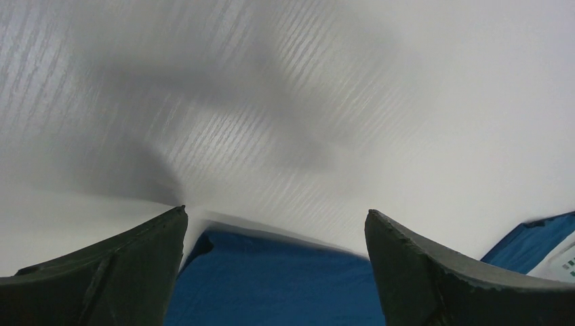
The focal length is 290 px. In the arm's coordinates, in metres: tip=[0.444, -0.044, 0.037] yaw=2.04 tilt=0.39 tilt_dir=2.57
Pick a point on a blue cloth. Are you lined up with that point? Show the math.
Blue cloth: at (254, 281)
Where the gripper would land: (265, 189)
Error right in the image ≈ -0.012 m
Error up in the image ≈ -0.088 m
Image right, in the arm's axes = (cos(yaw), sin(yaw)) = (cos(2.04), sin(2.04)) = (-0.452, 0.892)
Image up, in the arm's axes = (-sin(yaw), cos(yaw)) = (-0.892, -0.452)
Move = error right · image right + error up · image up = -0.012 · (-0.452, 0.892) + (-0.088) · (-0.892, -0.452) = (0.084, 0.029) m
Goal = tip + move = (0.444, -0.044) + (0.084, 0.029) = (0.528, -0.015) m
Length of the move = √(0.084² + 0.029²) = 0.089 m
Lined up (within 0.02 m)? 0.089 ≥ 0.02, so no
